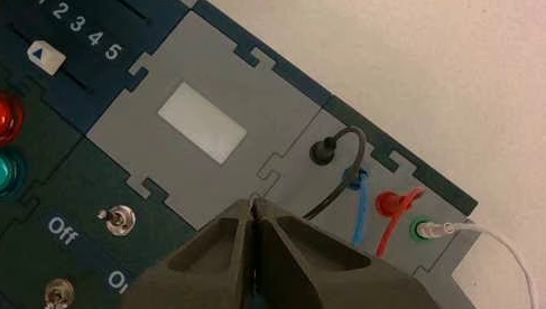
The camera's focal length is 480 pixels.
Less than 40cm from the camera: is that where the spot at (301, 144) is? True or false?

true

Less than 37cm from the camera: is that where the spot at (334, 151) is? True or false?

true

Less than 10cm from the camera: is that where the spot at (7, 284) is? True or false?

false

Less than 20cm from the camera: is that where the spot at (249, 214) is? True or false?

true

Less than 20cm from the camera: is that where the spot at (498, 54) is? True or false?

false

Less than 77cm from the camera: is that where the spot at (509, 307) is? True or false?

true

